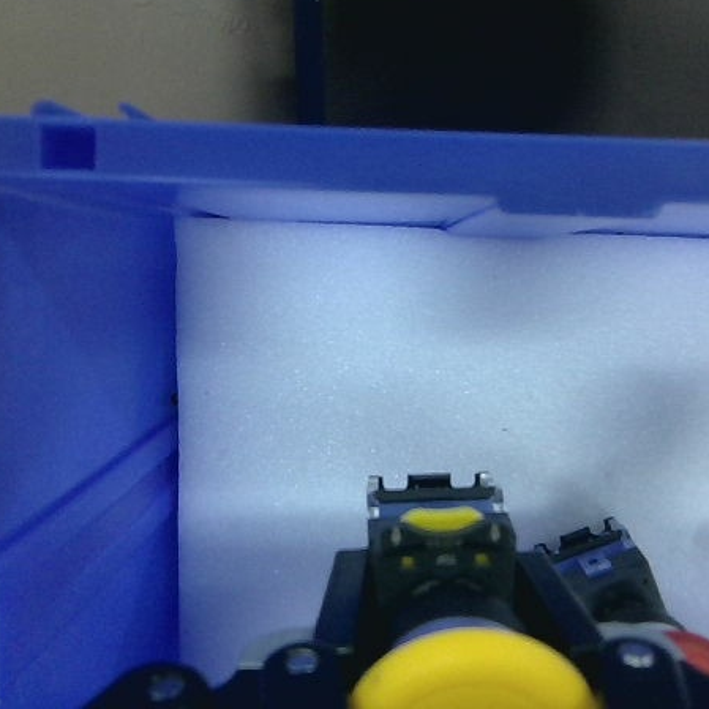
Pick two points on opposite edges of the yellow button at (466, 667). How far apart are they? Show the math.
Real size ~ 3.0 cm
Opposite edges: (371, 667), (573, 667)
Apparent size = 573 - 371 = 202 px
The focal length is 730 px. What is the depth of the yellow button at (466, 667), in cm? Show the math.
Depth = focal length * real size / apparent size = 730 * 3.0 / 202 = 10.8 cm
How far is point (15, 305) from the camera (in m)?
0.155
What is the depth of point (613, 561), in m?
0.229
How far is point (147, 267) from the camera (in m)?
0.226
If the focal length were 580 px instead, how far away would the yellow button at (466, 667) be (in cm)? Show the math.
Depth = focal length * real size / apparent size = 580 * 3.0 / 202 = 8.6 cm
